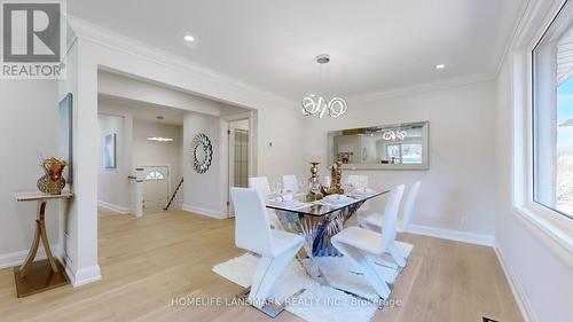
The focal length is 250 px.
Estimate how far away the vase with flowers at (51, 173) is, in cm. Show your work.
Endpoints: (52, 156), (51, 194)
Real size ≈ 36.2 cm
Size in pixels = √((52 - 51)² + (194 - 156)²) = 38 px
Depth = focal length × real size / size in pixels = 250 × 36.2 / 38 = 238.2 cm
